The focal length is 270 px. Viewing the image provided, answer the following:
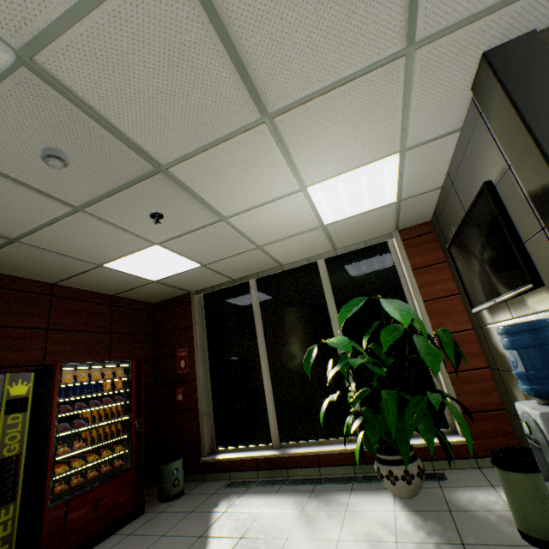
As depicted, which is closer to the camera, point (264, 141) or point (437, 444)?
point (264, 141)

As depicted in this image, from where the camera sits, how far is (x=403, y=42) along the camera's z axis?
1.69 metres

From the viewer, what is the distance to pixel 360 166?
2.77m

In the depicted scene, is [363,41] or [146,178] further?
[146,178]

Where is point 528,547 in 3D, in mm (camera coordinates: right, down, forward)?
(1882, 2022, 2031)

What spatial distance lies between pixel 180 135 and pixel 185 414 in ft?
15.6

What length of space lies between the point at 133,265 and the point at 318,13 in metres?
3.65

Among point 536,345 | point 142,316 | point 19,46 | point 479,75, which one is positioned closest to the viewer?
point 19,46

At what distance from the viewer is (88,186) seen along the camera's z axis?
239 centimetres

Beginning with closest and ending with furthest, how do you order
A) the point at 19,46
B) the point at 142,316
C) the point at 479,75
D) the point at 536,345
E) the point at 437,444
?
1. the point at 19,46
2. the point at 536,345
3. the point at 479,75
4. the point at 437,444
5. the point at 142,316

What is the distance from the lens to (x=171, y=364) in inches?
213

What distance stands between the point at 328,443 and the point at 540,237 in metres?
3.81

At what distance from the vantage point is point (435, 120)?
234cm

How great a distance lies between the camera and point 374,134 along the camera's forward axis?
237 centimetres

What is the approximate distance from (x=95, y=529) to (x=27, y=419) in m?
1.50

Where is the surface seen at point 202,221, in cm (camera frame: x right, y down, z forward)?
(-85, -62, 322)

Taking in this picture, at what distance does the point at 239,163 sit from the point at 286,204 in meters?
0.88

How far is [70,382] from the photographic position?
333 cm

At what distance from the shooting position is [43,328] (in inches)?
153

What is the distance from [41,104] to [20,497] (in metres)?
3.49

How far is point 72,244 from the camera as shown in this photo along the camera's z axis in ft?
10.6

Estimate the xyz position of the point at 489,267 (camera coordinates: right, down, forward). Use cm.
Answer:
(192, -7, 246)
